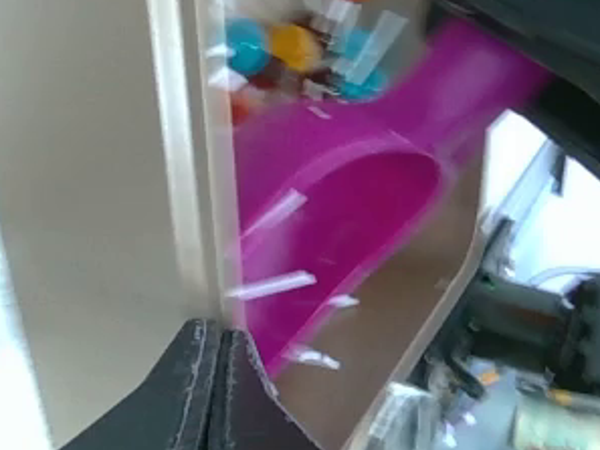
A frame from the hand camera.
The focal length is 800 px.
* **greater camera distance (the spot at pixel (152, 303), the spot at pixel (407, 5)):** The spot at pixel (407, 5)
* **the spot at pixel (152, 424) depth from viewpoint:** 9.3 cm
* **the spot at pixel (445, 327) camera distance:** 53.0 cm
